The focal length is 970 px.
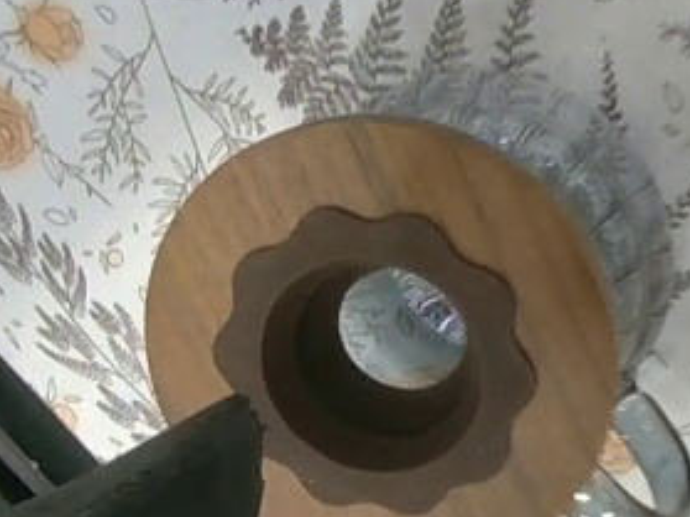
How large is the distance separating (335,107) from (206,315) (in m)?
0.11

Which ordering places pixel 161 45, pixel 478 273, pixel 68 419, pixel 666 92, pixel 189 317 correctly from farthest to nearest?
pixel 68 419, pixel 161 45, pixel 666 92, pixel 189 317, pixel 478 273

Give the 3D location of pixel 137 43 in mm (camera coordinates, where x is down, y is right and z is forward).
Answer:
(-66, -62, 317)

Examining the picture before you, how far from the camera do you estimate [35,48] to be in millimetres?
329

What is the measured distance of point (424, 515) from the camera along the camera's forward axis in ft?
0.67

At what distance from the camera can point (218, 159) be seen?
319mm

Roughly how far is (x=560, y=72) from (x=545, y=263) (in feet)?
0.36

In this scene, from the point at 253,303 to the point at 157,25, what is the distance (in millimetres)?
141

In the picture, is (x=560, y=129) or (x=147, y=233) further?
(x=147, y=233)

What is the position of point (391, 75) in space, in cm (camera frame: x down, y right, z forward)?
(-5.4, 1.5, 29.2)

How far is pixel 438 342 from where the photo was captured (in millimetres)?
310

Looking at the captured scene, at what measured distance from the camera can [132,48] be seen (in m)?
0.32

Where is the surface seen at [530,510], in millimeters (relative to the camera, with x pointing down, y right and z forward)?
(52, 38, 195)

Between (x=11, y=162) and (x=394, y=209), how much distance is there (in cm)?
19.6

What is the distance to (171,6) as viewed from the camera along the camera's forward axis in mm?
309

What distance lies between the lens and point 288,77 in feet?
0.99

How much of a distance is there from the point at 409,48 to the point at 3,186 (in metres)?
0.15

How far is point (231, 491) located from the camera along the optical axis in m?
0.13

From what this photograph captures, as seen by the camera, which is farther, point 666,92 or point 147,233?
point 147,233

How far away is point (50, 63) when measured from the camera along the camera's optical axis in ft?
1.08

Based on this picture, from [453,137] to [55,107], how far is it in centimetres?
18.6

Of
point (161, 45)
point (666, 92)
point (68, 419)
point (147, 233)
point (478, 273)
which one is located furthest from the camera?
point (68, 419)

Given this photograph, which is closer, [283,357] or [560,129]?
[283,357]
